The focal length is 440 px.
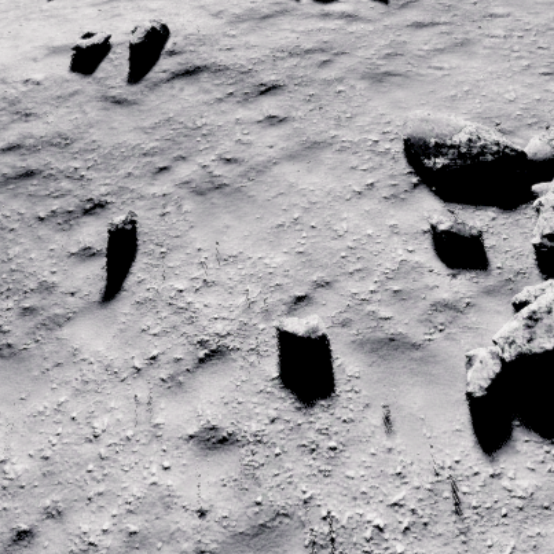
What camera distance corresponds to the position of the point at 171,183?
26.9 ft

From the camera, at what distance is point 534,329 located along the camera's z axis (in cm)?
497

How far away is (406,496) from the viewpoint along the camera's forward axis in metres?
4.72

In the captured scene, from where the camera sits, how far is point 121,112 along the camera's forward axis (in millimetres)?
9743

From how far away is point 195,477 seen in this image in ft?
17.5

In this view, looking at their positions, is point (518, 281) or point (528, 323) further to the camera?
point (518, 281)

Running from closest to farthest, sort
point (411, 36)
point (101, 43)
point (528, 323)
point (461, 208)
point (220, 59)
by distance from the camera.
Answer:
1. point (528, 323)
2. point (461, 208)
3. point (411, 36)
4. point (220, 59)
5. point (101, 43)

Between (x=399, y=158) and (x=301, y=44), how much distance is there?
4446 mm

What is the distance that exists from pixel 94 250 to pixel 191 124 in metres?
3.21

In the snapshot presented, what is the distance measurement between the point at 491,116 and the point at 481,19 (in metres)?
3.30

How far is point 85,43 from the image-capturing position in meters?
11.3

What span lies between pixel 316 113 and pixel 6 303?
6.39 metres

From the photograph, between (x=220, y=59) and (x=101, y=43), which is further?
(x=101, y=43)

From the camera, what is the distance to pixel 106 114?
981cm

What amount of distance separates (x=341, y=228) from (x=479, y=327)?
8.03 feet

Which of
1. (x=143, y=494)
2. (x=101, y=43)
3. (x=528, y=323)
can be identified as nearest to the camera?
(x=528, y=323)

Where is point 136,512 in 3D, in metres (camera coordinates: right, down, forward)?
(-1.55, 2.64, 5.31)

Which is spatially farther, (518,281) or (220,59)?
(220,59)

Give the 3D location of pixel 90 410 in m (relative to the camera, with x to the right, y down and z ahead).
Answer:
(-2.42, 1.73, 6.13)

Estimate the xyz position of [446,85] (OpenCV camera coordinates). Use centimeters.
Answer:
(329, -371, 806)

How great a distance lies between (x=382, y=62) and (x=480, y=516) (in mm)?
8199

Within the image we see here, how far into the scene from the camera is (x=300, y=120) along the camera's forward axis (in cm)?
834

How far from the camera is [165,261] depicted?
23.9 ft
